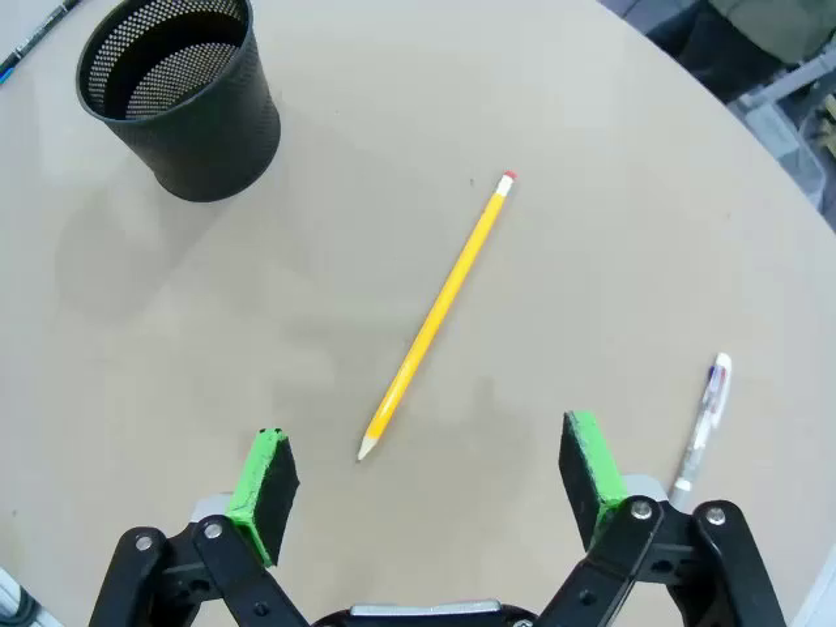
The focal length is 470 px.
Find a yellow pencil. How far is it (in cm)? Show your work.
Pixel: (438, 314)
Opposite edges: (359, 460), (512, 173)
Apparent size = √((512 − 359)² + (460 − 173)²) = 325 px
True size ≈ 18.4 cm
Depth = focal length × true size / apparent size = 470 × 18.4 / 325 = 26.6 cm
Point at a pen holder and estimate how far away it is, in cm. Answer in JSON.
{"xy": [209, 144], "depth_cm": 18.7}
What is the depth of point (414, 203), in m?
0.26
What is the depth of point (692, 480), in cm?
27.2
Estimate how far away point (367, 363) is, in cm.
24.7
